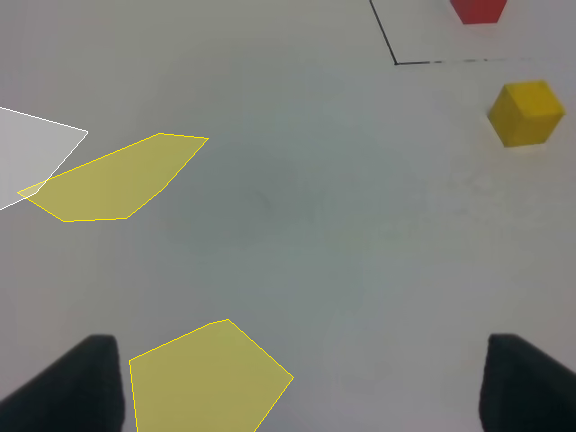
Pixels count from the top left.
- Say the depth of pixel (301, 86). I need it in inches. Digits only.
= 19.0
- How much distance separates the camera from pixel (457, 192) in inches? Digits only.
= 16.7
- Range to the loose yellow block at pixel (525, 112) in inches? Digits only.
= 17.0
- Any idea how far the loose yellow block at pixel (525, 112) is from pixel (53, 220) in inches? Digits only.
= 14.2
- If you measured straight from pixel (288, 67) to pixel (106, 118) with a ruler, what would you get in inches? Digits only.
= 6.5
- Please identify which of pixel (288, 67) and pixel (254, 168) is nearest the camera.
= pixel (254, 168)
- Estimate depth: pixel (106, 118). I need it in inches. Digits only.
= 17.4
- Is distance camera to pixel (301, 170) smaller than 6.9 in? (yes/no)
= no
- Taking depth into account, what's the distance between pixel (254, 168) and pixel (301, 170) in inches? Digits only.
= 1.4
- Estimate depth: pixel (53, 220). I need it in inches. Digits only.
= 14.8
